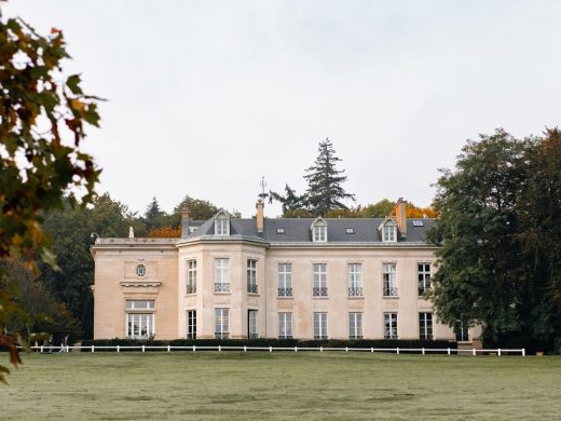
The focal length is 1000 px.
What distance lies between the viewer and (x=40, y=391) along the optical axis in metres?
20.0

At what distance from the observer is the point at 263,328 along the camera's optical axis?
2131 inches

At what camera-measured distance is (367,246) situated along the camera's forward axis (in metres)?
55.2

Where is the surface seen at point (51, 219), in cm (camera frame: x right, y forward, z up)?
(-1564, 6815, -63)

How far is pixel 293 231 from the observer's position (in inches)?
2222

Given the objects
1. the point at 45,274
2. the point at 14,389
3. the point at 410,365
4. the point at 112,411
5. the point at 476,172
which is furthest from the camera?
the point at 45,274

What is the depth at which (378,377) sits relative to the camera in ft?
83.8

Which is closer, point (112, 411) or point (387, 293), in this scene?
point (112, 411)

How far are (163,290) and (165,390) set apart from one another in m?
34.3

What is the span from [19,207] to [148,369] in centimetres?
2646

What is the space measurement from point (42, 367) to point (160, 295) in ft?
78.5

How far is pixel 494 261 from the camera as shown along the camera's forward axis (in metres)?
47.6

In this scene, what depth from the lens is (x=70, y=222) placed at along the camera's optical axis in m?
68.9

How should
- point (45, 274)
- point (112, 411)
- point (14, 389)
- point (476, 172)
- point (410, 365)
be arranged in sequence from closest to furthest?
point (112, 411) < point (14, 389) < point (410, 365) < point (476, 172) < point (45, 274)

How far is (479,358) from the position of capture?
40.0 m

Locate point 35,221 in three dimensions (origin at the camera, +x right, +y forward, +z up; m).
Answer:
(-1.13, 4.61, -0.05)

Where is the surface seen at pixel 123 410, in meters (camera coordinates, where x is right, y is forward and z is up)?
(-2.38, 15.19, -3.04)

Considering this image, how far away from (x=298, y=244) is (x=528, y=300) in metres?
13.0

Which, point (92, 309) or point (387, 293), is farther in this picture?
point (92, 309)

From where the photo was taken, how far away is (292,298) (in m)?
55.1

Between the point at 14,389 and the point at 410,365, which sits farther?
the point at 410,365

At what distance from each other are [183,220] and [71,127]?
51662 mm

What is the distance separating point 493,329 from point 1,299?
145 feet
